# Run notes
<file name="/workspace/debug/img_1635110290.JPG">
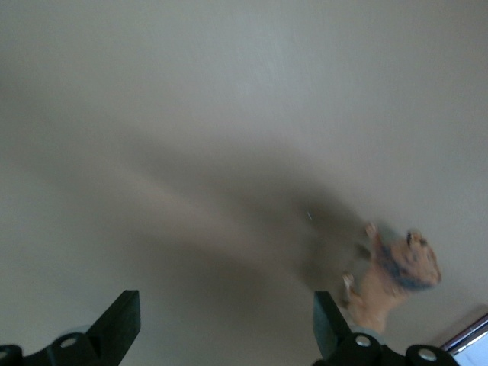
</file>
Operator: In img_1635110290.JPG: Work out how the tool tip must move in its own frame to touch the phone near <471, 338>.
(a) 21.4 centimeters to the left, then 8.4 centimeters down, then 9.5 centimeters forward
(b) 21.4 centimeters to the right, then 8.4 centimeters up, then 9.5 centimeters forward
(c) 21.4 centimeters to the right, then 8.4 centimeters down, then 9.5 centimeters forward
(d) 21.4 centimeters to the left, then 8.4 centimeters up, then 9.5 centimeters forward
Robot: (c)
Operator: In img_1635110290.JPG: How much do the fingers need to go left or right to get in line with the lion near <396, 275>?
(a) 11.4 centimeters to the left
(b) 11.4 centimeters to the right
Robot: (b)
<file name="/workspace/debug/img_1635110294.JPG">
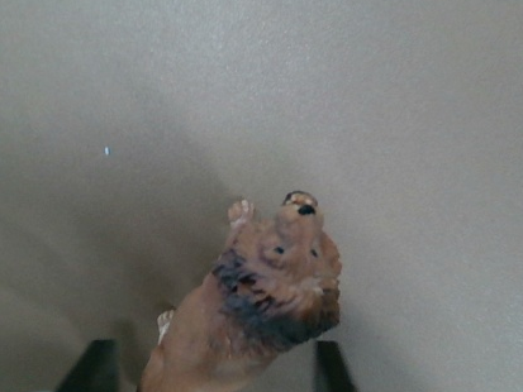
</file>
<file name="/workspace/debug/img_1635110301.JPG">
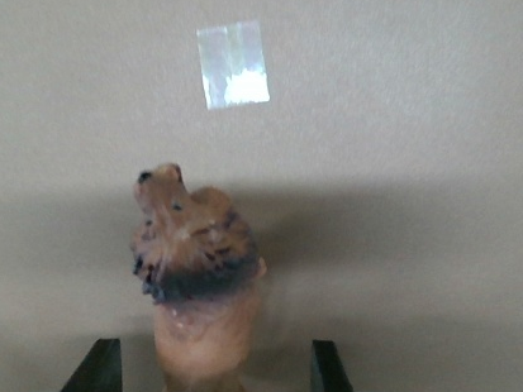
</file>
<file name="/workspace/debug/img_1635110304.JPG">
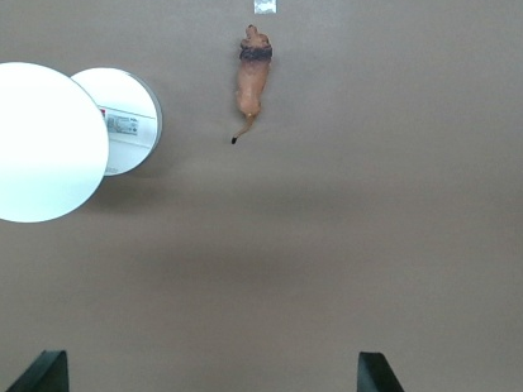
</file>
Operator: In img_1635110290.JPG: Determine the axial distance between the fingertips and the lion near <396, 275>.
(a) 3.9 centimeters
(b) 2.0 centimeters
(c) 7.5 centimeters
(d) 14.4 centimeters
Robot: (a)
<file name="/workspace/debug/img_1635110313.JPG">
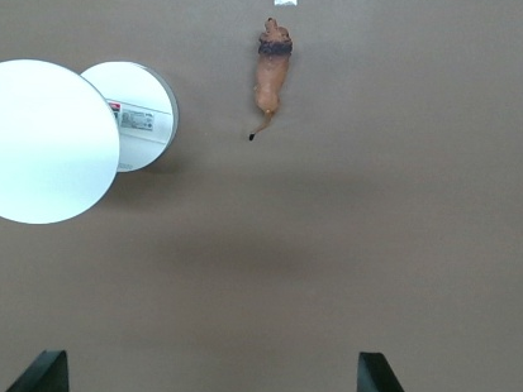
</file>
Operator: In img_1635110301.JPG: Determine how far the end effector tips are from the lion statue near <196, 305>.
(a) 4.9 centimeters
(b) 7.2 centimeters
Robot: (a)
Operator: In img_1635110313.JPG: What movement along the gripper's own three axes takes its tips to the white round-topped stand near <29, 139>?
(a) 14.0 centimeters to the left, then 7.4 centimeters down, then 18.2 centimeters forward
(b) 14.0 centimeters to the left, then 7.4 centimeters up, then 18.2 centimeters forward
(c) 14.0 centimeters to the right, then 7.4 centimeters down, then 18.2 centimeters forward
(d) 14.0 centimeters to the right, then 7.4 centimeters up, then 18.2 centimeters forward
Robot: (b)
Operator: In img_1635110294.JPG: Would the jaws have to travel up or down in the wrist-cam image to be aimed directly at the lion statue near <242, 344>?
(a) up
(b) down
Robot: (a)
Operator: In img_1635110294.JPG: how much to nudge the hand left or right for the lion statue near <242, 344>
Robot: 1.0 centimeters to the right
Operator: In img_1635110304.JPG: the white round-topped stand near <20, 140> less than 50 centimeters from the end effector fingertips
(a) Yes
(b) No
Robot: (a)
